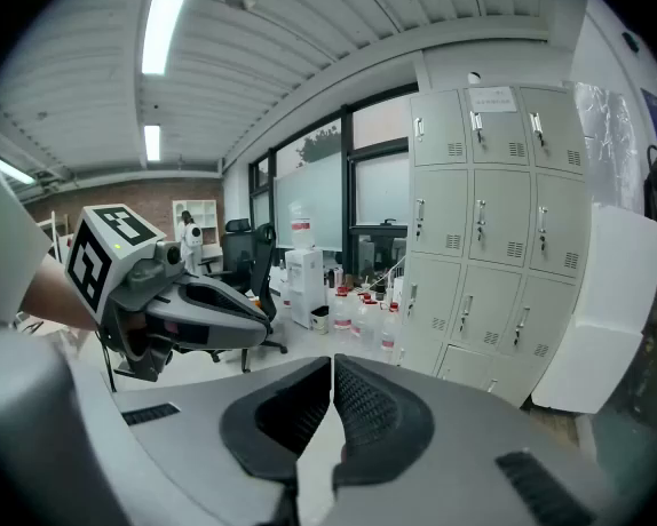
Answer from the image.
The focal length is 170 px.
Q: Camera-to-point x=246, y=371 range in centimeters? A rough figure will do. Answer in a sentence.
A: The distance between the camera and point x=246, y=371 comes out to 120 cm.
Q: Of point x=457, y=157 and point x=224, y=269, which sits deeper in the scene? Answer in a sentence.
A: Depth comparison of point x=457, y=157 and point x=224, y=269: the farther is point x=224, y=269.
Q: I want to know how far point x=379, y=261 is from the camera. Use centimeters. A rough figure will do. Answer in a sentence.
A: The estimated depth of point x=379, y=261 from the camera is 200 cm.
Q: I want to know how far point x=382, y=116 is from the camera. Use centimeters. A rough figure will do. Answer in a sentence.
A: The distance between the camera and point x=382, y=116 comes out to 159 cm.
